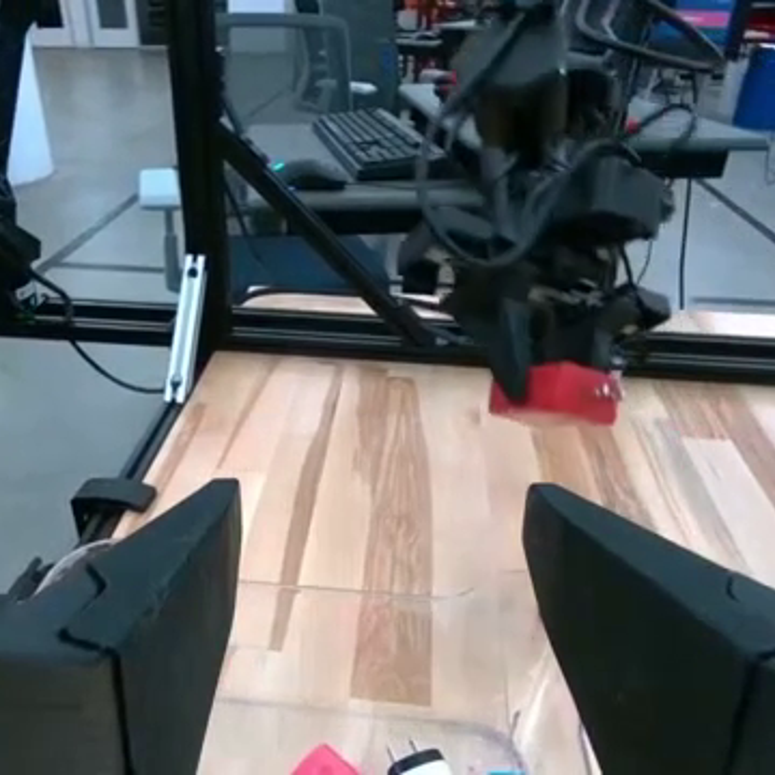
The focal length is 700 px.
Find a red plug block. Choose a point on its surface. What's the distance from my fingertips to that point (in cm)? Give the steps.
Where the fingertips would meet: at (385, 510), depth ≈ 10.9 cm
Red plug block: at (573, 390), depth ≈ 38.4 cm
Ahead = object depth - fingertip depth = 38.4 - 10.9 = 27.5 cm
Right of the fingertips ≈ 13.0 cm
Down from the fingertips ≈ -1.9 cm
Total distance = √(ahead² + right² + down²) = √(27.5² + 13.0² + (-1.9)²) = 30.5 cm
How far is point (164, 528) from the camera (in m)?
0.09
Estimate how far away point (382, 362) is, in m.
0.74
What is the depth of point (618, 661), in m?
0.08
